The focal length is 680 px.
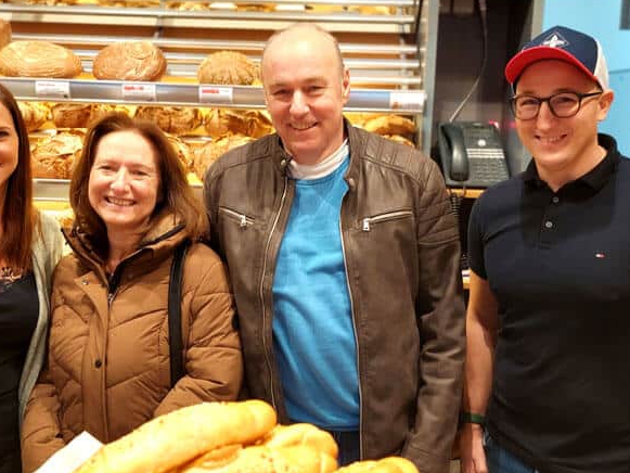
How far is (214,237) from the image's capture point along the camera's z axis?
5.33 ft

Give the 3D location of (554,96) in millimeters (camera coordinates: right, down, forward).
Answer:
(457, -269, 1305)

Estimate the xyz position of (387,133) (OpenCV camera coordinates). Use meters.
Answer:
(0.27, -0.38, 2.50)

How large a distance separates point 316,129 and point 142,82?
3.20 ft

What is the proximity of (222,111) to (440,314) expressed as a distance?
1323 millimetres

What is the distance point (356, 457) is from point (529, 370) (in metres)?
0.45

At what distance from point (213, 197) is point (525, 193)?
0.72 m

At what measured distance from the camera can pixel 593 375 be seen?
1365 mm

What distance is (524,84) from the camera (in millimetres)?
1343

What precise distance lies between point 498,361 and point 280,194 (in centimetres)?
62

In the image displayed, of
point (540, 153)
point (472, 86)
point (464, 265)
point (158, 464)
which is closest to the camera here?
point (158, 464)

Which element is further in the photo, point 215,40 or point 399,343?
point 215,40

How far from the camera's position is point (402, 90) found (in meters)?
2.39

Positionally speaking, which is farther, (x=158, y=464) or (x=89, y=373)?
(x=89, y=373)

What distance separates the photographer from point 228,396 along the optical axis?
1.41 m

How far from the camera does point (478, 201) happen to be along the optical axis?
1.58 m

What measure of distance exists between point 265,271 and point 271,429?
0.70 m

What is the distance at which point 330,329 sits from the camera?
1.51m

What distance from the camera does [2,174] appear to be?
60.0 inches

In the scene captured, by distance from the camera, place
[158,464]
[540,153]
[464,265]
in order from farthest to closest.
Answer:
[464,265]
[540,153]
[158,464]

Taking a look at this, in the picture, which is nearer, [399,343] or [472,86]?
[399,343]

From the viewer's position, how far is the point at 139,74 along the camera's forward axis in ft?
7.63

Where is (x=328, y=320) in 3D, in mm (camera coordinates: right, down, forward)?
(28, 185, 1505)
